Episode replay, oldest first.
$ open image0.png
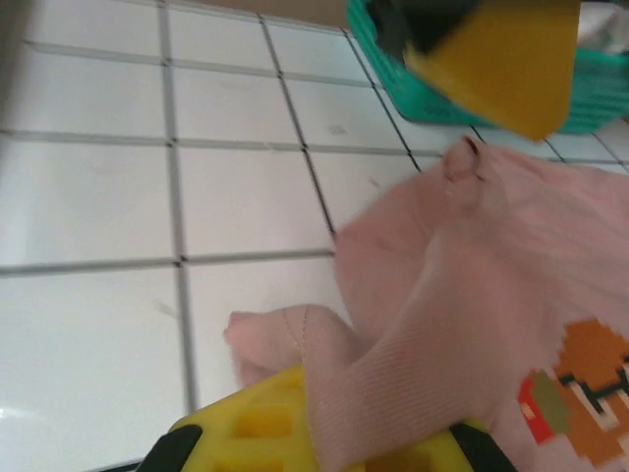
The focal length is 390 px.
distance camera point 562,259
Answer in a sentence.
The camera is 31.9 cm from point 562,259.
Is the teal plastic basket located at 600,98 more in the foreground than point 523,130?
nope
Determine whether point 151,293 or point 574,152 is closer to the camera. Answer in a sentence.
Point 151,293 is the nearer one.
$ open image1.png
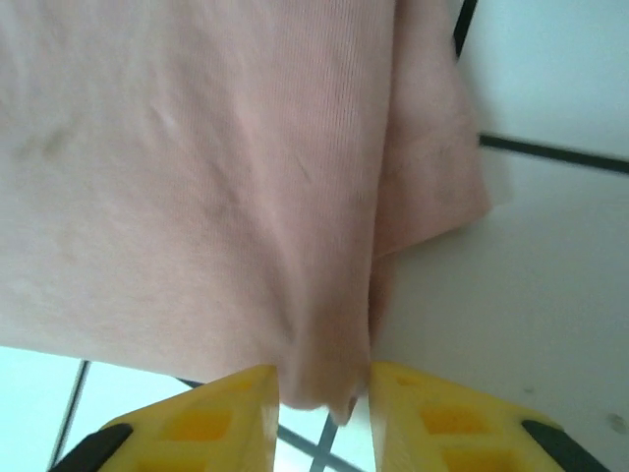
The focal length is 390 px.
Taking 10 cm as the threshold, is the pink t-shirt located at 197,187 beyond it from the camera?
yep
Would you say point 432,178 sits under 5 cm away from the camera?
nope
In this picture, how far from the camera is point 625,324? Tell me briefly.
Close to 9.0 cm.
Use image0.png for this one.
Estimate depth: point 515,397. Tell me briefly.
22.7 cm, roughly.
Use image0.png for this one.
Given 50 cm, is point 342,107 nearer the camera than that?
yep
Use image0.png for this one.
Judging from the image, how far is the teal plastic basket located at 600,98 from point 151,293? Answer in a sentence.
I'd say 46.6 cm.
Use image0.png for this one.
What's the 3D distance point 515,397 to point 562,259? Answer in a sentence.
The distance is about 14.8 cm.
